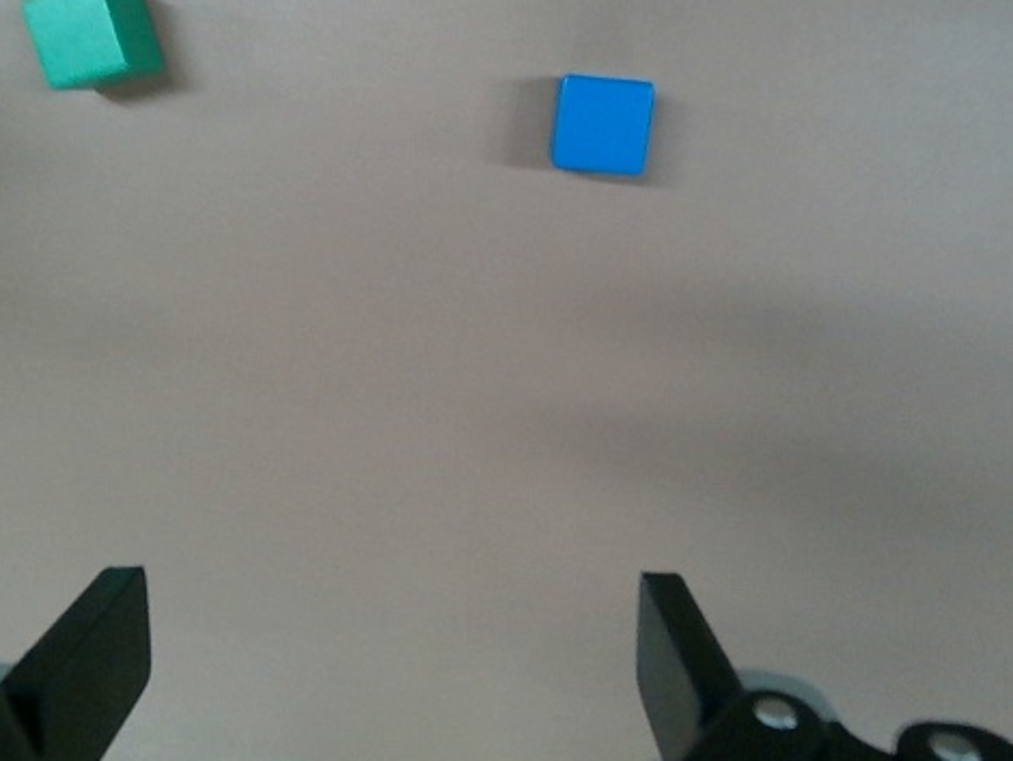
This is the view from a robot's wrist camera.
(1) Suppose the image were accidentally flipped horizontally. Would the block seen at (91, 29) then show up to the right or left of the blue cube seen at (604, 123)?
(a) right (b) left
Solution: a
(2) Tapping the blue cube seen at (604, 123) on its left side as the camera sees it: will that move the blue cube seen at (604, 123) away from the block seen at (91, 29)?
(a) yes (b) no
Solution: a
